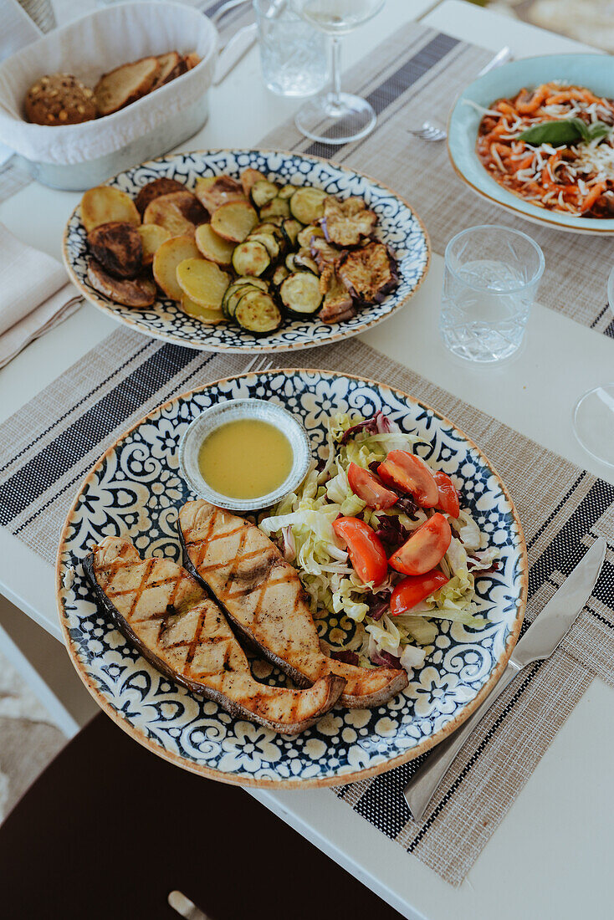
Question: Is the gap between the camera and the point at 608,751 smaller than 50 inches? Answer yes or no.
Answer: yes

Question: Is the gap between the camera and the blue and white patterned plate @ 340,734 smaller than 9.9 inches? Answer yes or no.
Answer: no

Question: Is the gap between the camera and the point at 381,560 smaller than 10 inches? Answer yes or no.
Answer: no

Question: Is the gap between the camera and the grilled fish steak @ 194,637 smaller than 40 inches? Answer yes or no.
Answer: yes

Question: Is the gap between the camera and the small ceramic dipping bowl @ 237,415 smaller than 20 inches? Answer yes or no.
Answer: no

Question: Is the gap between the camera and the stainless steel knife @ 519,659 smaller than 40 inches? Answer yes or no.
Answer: yes

